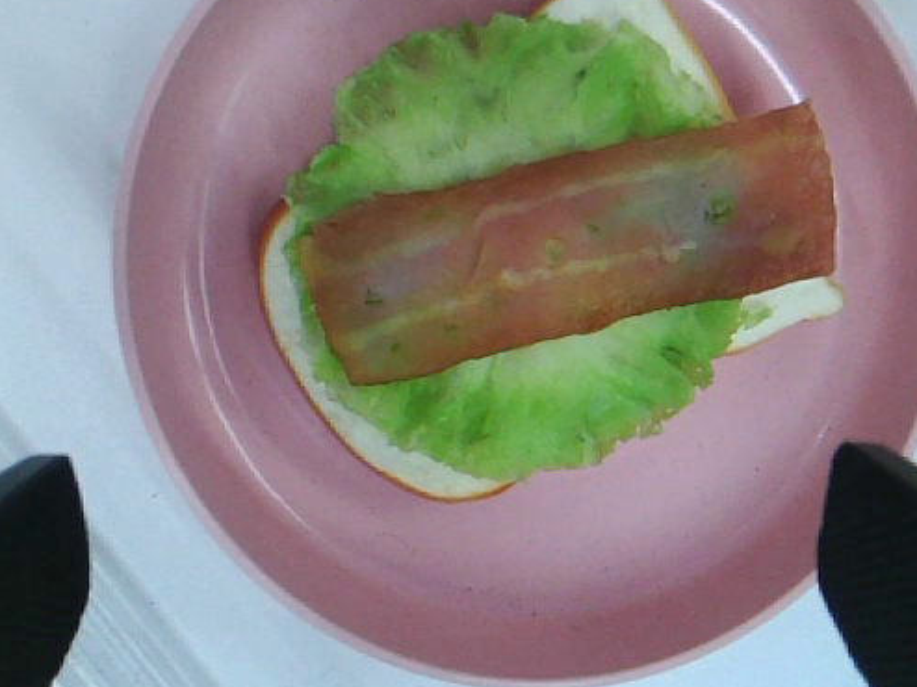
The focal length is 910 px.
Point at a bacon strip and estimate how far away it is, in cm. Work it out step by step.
Pixel: (557, 247)
Endpoints: (317, 306), (831, 179)
Size in the image = sqrt((831 - 317)**2 + (306 - 179)**2) = 529 px
True size ~ 12.7 cm
Depth = focal length * true size / size in the image = 910 * 12.7 / 529 = 21.8 cm
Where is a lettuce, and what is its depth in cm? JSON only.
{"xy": [466, 101], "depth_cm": 22.1}
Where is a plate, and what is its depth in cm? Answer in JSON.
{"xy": [619, 569], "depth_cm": 25.7}
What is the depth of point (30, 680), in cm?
10.6
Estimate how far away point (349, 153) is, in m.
0.22
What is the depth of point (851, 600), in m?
0.12
